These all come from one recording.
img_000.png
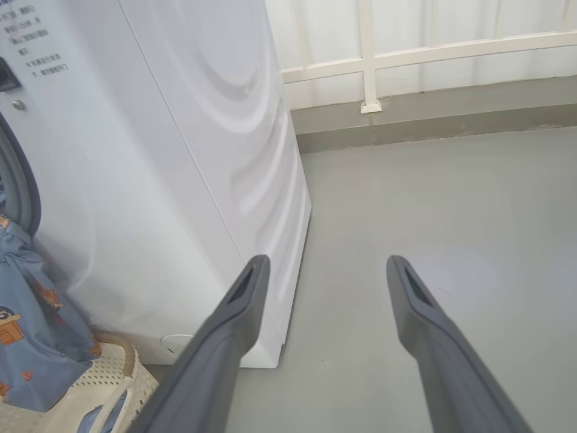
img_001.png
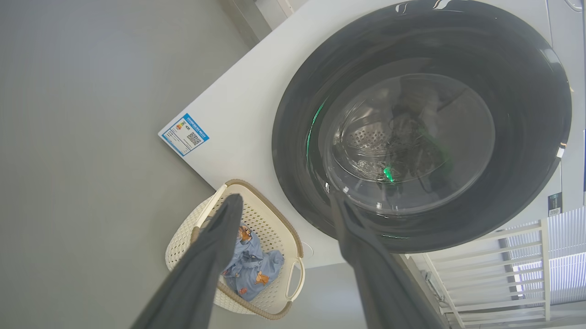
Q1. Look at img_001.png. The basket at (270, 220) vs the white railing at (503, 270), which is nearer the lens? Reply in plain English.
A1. Of the two, the basket at (270, 220) and the white railing at (503, 270), the one nearest the camera is the basket.

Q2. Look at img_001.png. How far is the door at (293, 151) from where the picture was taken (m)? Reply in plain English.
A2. The picture puts the door at (293, 151) at a depth of 0.41 m.

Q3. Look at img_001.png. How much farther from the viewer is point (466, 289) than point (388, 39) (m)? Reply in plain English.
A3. Along the depth axis, point (466, 289) lies beyond point (388, 39) by 1.28 m.

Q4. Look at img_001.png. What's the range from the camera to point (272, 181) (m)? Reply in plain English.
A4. The distance from the camera to point (272, 181) is 0.50 m.

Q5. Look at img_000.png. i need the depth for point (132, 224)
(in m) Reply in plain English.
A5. Measured from the camera, point (132, 224) is 0.27 m away.

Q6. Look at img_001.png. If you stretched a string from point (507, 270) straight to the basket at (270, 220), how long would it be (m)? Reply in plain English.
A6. The distance of point (507, 270) from the basket at (270, 220) is about 1.79 m.

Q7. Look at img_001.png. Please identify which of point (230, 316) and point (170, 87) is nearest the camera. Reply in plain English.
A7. Between point (230, 316) and point (170, 87), the one more in the foreground is point (230, 316).

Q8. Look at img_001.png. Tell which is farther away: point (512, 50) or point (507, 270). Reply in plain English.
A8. As for point (512, 50) and point (507, 270), the farther away is point (507, 270).

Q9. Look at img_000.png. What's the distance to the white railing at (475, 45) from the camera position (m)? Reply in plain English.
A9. The camera's distance to the white railing at (475, 45) comes out to 0.79 m.

